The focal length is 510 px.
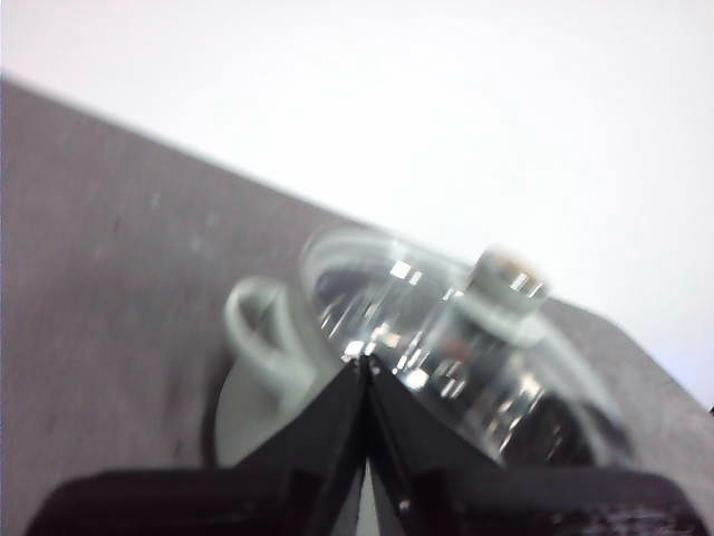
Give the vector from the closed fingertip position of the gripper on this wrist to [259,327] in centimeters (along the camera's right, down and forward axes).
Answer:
(-6.0, 0.7, 15.3)

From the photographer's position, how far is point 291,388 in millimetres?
243

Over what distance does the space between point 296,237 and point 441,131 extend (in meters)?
0.331

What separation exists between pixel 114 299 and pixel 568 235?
89.4 cm

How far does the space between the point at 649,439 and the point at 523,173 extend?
485mm

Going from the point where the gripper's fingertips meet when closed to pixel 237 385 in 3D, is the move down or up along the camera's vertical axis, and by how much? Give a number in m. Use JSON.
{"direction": "down", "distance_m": 0.044}

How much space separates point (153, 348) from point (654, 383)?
0.890 m

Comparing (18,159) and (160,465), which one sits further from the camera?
(18,159)

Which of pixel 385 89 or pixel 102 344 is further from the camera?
pixel 385 89

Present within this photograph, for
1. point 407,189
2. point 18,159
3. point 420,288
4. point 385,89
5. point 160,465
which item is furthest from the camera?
point 407,189

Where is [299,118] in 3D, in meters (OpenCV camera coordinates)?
(-0.100, -0.227, 0.770)

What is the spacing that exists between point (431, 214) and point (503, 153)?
0.166 metres

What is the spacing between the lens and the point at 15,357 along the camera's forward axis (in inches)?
12.43

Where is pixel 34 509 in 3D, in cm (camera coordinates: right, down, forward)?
(-16.4, 11.9, 25.0)

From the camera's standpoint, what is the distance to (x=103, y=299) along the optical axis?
0.399 meters

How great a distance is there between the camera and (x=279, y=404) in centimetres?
25.6

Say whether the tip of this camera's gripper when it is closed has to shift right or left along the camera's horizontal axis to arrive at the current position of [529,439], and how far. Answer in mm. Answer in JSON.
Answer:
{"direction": "right", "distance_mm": 118}

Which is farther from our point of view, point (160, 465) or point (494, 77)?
point (494, 77)

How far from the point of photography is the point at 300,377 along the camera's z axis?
0.794 feet

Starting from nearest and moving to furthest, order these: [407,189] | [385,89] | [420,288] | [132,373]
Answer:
[132,373]
[420,288]
[385,89]
[407,189]

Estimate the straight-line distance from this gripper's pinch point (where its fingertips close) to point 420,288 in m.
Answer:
0.273

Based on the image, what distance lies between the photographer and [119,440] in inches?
12.01

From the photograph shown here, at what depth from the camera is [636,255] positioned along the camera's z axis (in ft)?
3.688

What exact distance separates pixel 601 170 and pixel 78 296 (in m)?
0.916

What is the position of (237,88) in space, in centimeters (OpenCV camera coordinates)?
(-18.2, -25.6, 72.3)

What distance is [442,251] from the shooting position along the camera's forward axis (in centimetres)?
98.7

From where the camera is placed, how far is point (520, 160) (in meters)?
0.920
